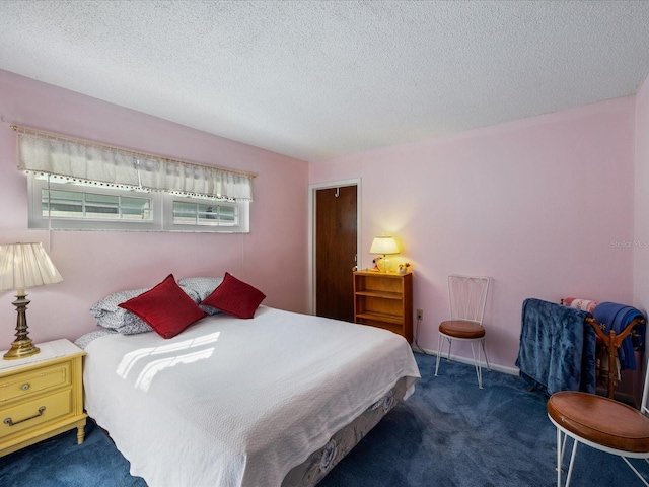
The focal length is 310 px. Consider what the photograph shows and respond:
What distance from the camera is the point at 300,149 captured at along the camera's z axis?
3945 mm

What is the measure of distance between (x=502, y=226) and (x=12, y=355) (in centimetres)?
400

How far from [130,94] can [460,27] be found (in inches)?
94.7

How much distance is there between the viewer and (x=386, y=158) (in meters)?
3.84

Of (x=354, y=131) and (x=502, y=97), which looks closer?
(x=502, y=97)

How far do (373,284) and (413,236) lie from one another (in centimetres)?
79

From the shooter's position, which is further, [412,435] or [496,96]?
[496,96]

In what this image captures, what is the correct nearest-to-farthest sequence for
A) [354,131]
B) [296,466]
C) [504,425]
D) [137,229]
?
[296,466] → [504,425] → [137,229] → [354,131]

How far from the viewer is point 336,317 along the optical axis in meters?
4.45

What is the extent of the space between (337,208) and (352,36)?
2736mm

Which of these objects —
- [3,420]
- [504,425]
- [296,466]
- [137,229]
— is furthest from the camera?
[137,229]

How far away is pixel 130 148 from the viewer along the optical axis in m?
2.71

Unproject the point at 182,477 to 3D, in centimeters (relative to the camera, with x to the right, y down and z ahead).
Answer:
(-57, 93, 123)

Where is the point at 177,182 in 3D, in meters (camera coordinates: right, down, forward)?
(-1.43, -0.60, 3.00)

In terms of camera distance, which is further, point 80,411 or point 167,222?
point 167,222

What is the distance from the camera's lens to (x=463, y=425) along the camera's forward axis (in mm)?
2209

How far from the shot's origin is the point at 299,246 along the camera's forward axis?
4469 millimetres

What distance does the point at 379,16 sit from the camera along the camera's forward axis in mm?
1586

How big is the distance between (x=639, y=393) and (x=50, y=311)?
449cm

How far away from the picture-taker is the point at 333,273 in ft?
14.6

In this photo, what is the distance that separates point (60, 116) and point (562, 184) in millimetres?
4187

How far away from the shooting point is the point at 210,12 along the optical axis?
1.55m

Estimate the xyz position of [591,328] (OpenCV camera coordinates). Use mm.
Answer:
(1810, 573, 2080)
